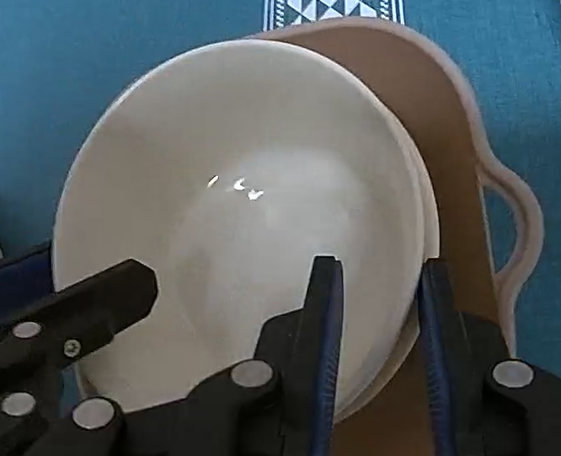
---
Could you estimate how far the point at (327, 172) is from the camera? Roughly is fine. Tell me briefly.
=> About 0.14 m from the camera.
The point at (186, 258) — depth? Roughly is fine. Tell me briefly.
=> Around 0.15 m.
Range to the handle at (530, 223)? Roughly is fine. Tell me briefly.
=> Approximately 0.12 m.
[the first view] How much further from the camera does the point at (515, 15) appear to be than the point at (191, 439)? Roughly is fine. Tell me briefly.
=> My estimate is 0.12 m.
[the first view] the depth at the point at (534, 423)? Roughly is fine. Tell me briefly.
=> Depth: 0.06 m.
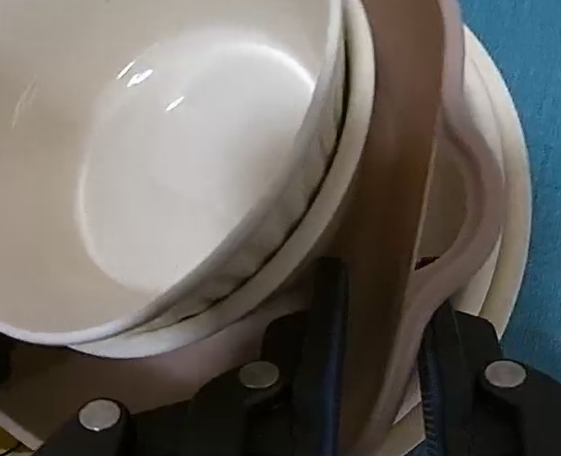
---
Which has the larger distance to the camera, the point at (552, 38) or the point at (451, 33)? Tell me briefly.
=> It's the point at (552, 38).
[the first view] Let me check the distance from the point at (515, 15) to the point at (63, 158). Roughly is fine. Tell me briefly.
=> 0.25 m
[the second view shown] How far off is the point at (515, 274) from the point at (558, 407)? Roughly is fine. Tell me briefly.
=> I'd say 0.06 m.
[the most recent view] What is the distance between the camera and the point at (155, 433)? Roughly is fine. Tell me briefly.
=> Roughly 0.08 m.
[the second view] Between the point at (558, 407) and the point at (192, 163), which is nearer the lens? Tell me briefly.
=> The point at (558, 407), it seems.
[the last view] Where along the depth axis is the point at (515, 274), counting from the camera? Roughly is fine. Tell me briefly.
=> About 0.12 m from the camera.
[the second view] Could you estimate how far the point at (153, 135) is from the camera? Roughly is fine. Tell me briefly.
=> Looks like 0.13 m.
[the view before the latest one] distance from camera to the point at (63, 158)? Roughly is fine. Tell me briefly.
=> The depth is 0.29 m.
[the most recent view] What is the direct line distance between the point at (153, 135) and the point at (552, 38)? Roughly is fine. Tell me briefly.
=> About 0.15 m, straight-line.
